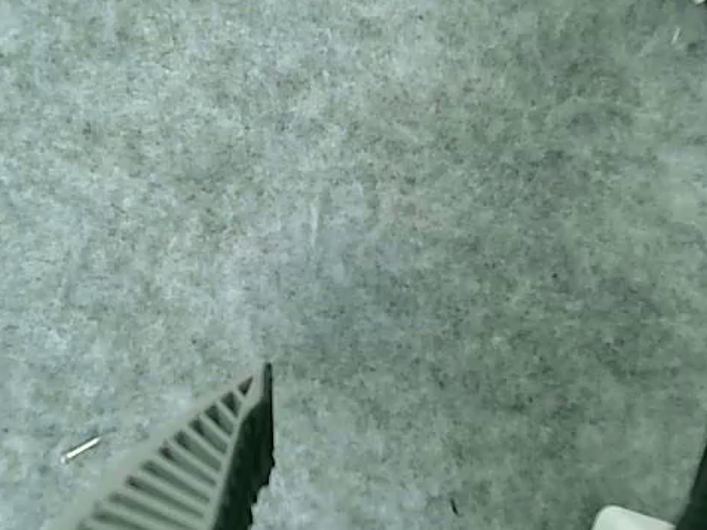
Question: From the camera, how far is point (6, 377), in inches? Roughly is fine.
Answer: 5 inches

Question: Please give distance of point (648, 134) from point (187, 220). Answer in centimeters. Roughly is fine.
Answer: 10 centimeters

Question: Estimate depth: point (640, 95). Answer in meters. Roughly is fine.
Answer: 0.14 meters

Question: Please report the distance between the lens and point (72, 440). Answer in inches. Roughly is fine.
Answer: 6 inches

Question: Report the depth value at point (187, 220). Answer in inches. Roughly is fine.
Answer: 5 inches

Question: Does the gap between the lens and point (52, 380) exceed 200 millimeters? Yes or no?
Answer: no

